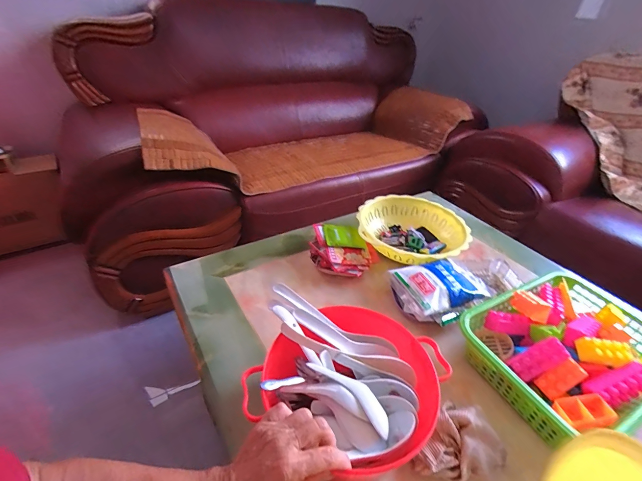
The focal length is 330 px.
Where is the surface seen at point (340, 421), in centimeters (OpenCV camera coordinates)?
(2.3, 21.9, 39.7)

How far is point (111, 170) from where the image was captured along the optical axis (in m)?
0.965

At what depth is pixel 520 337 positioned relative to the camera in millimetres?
525

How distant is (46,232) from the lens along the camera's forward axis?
1.341 meters

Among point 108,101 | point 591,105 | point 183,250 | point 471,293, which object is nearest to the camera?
point 471,293

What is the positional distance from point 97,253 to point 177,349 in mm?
414

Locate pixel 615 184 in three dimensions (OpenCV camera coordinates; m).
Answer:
(1.115, -0.213, 1.245)

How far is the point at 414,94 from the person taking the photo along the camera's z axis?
1687 millimetres

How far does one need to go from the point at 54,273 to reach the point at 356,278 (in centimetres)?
130.1

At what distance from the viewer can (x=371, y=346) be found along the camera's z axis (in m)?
0.467

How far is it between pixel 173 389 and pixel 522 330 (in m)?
1.068

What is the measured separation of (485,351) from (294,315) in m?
0.284

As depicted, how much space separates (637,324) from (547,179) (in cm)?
85.4

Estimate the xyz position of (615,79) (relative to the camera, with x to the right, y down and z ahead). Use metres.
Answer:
(1.247, -0.684, 1.392)

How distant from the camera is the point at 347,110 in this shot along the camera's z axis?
1758mm

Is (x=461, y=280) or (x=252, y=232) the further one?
(x=252, y=232)

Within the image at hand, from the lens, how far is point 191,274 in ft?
2.179

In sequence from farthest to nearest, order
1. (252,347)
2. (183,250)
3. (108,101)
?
(108,101)
(183,250)
(252,347)

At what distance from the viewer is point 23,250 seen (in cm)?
136.0

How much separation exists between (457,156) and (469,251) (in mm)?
766

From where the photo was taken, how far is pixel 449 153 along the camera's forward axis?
1.461 meters

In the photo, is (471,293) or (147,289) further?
(147,289)
